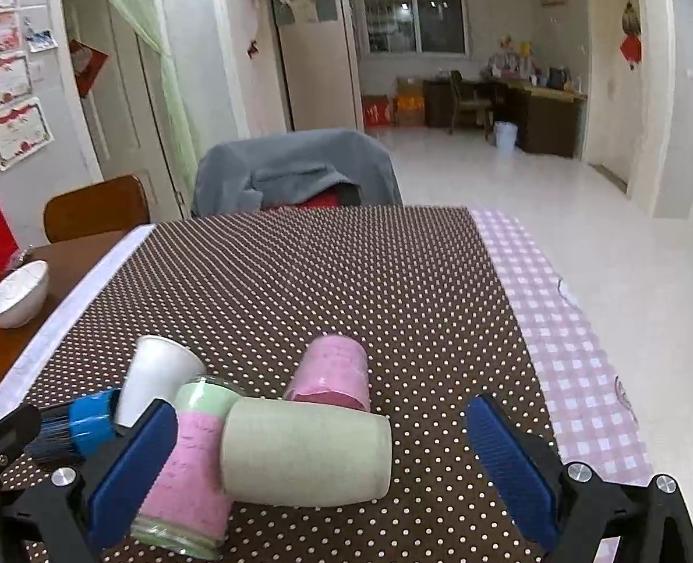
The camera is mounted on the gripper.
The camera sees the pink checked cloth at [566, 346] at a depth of 32.7 centimetres.
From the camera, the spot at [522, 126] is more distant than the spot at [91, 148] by 203.5 centimetres.
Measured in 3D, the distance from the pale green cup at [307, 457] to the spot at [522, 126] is 399.2 centimetres.
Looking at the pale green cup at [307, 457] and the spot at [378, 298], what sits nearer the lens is the pale green cup at [307, 457].
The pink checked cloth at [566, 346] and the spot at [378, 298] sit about 22.2 centimetres from each other.
